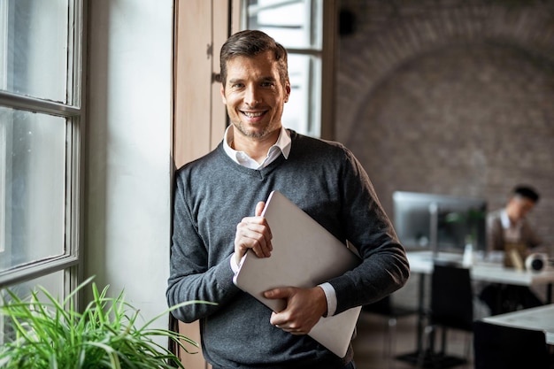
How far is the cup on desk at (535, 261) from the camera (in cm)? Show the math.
Edges: (525, 262), (548, 262)
Real size: about 18.2 cm
Size in the image = 548 - 525 = 23 px
Focal length: about 700 px
Depth = focal length * real size / size in the image = 700 * 18.2 / 23 = 553.9 cm
